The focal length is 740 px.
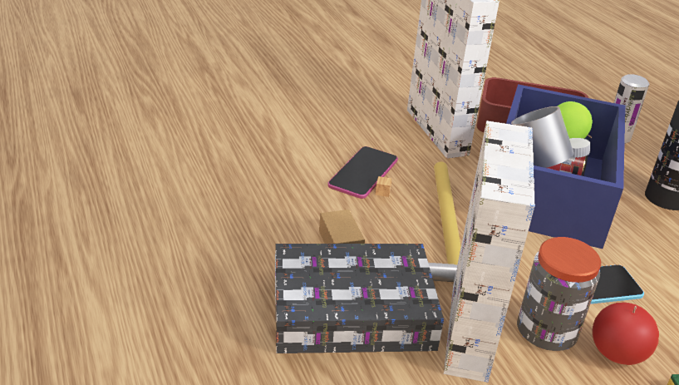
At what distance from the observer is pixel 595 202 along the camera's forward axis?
1.179 metres

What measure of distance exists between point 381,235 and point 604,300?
1.160 feet

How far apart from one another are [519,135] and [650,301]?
1.273 ft

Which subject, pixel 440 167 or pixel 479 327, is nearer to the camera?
pixel 479 327

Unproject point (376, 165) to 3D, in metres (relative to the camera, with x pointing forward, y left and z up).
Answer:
(1.371, -0.069, 0.051)

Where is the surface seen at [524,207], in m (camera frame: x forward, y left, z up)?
(0.810, -0.202, -0.016)

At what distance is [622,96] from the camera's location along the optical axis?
145.7 centimetres

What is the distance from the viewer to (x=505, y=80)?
1.571 m

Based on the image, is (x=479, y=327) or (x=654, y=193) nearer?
(x=479, y=327)

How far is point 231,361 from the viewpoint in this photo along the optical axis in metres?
0.970

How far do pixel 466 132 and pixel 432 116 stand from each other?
0.286 ft

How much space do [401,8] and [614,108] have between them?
83.3 centimetres

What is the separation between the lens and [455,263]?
1126 millimetres

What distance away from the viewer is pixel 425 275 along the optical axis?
1043 millimetres

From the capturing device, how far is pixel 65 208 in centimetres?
121.6

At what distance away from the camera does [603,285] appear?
1131 mm

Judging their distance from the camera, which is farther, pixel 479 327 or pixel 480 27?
pixel 480 27
